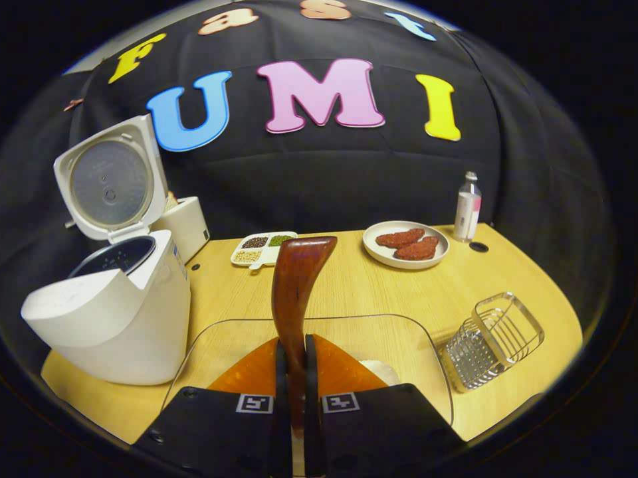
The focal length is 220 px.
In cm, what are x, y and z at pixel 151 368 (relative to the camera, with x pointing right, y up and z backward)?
(-17.1, -15.8, -12.6)

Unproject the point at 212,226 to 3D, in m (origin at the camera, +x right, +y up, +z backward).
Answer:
(-0.367, 0.053, -0.669)

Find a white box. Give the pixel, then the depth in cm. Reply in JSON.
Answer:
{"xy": [187, 226], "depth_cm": 49.8}

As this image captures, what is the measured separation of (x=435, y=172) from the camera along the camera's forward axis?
0.599 meters

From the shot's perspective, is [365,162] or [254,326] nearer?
[254,326]

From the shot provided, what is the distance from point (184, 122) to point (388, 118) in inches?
25.13

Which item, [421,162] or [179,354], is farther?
[421,162]

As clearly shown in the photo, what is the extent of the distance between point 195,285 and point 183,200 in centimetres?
32.1

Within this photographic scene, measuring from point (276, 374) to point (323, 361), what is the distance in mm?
29

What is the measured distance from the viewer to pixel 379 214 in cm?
66.8

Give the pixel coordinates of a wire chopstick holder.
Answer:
(490, 342)

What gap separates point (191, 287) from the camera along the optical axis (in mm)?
389

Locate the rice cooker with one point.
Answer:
(121,325)

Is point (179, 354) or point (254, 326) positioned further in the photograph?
point (254, 326)

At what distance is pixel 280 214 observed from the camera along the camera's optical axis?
66.0 centimetres

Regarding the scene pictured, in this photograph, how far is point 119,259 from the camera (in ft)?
0.811

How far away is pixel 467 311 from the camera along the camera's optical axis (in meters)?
0.263

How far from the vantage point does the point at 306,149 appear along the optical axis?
1.859 feet

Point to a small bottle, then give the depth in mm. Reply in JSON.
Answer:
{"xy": [468, 206], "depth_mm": 410}

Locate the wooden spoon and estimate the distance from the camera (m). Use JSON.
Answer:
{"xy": [297, 285], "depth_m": 0.092}

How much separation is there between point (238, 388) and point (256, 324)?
0.247 metres

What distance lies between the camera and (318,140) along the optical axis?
55.5 cm
